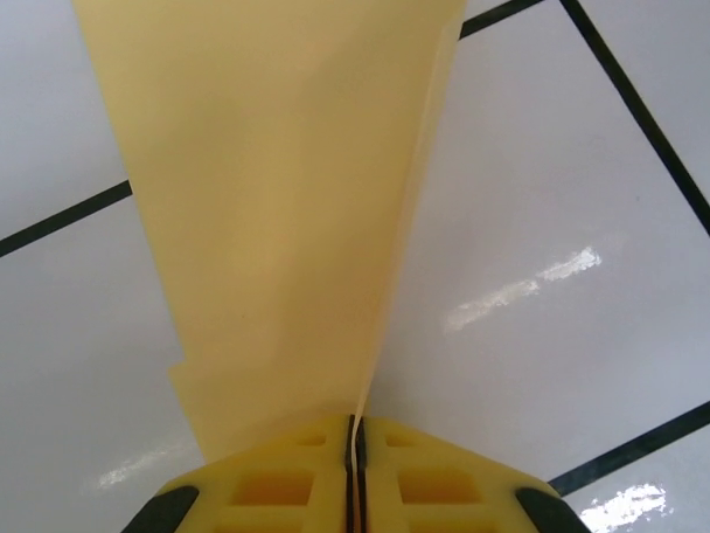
1. What's the camera's distance to the point at column 655, row 177? [mm] Write numbers in words.
One hundred three millimetres.
2. Depth of the point at column 610, row 485 from the viewer? [mm] Write numbers in words.
Ninety-three millimetres.
3. What's the camera depth reading for the plane at column 284, row 196? [mm] Write numbers in words.
One hundred six millimetres.
4. Camera distance of the point at column 111, row 87? [mm] Write numbers in words.
One hundred thirteen millimetres.
5. the depth at the point at column 653, row 269? [mm] Write numbers in words.
One hundred millimetres.
6. Would you say the point at column 466, row 67 lies more than 200 millimetres from where the camera is?
No.
